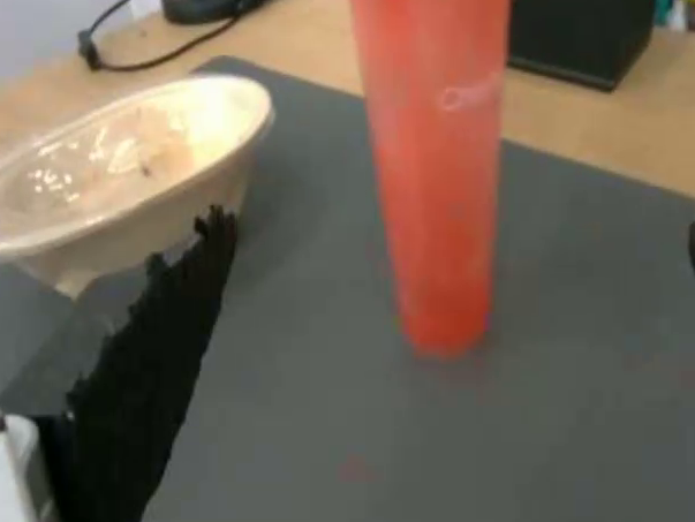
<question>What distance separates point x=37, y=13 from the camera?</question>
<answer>115.5cm</answer>
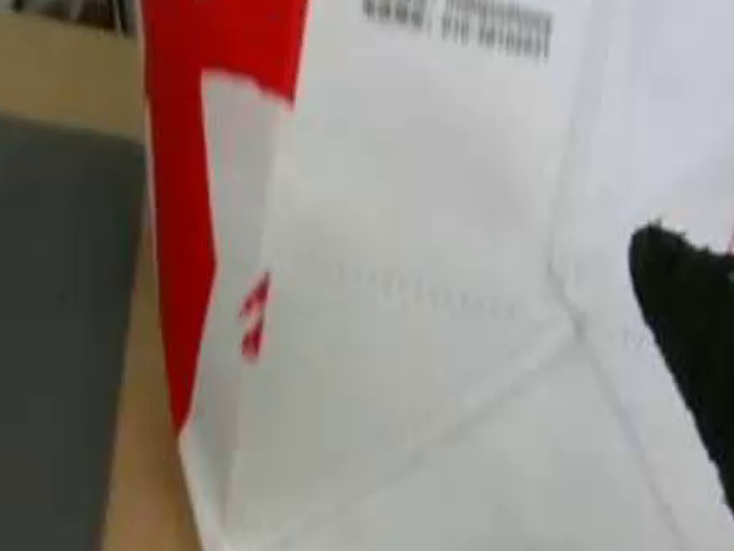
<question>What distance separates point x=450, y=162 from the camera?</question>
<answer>25.2cm</answer>
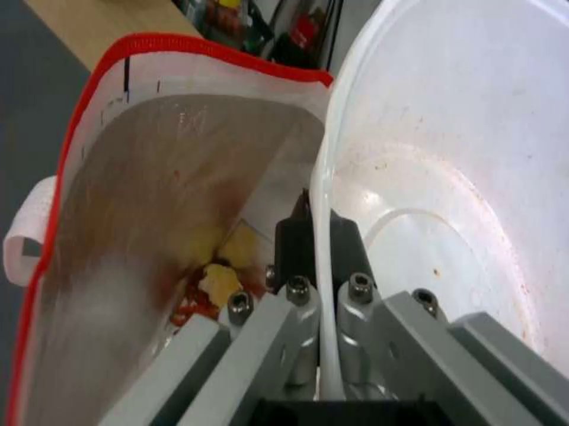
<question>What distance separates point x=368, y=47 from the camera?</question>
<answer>13.1cm</answer>
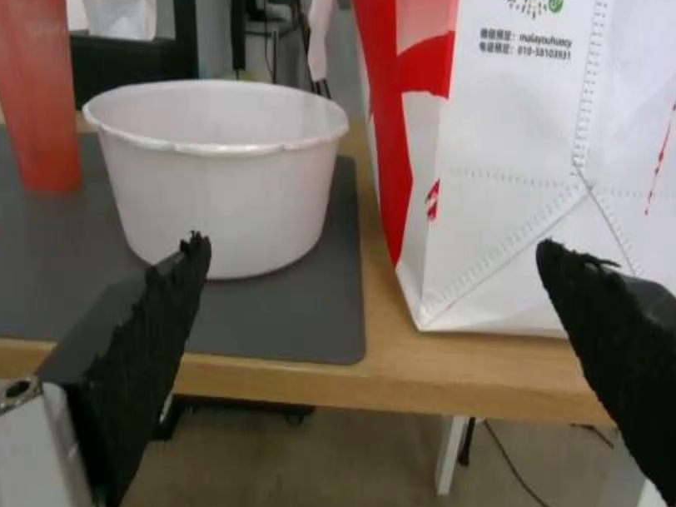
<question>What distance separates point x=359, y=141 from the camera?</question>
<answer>68.2cm</answer>
